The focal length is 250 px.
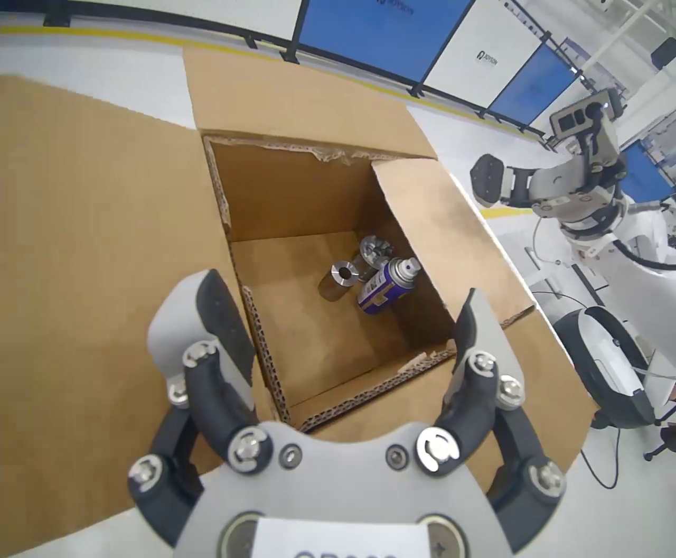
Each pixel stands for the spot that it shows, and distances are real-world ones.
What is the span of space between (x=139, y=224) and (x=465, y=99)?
4.09m

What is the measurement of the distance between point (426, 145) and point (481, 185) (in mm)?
116

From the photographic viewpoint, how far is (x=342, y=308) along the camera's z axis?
1.177 feet

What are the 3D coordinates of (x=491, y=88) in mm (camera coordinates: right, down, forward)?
(1885, -2464, 3099)

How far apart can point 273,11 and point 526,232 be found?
2.72 m

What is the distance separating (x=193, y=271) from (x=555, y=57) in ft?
16.07

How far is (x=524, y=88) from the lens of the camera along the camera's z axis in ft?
10.77

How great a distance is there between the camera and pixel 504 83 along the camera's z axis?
10.142 ft

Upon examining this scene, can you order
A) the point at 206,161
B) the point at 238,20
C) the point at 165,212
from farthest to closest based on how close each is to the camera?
the point at 238,20 → the point at 206,161 → the point at 165,212

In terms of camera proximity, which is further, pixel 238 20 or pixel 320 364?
pixel 238 20

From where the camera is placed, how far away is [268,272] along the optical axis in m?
0.34

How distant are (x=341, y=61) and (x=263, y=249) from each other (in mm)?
2617

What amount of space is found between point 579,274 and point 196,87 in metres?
3.32

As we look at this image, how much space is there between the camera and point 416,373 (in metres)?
0.18

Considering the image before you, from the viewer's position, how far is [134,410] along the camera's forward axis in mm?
109

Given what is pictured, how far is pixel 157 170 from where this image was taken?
0.16m

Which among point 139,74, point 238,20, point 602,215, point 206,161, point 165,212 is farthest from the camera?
point 238,20

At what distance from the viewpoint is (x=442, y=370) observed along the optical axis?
0.609 feet

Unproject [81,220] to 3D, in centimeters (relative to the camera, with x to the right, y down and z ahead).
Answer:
(-14.5, -3.2, 13.0)

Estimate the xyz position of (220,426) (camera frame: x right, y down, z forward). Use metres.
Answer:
(-0.031, 0.036, 0.060)

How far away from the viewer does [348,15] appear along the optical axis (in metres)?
1.83

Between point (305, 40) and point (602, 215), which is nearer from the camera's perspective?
point (602, 215)

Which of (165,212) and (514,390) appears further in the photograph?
(165,212)
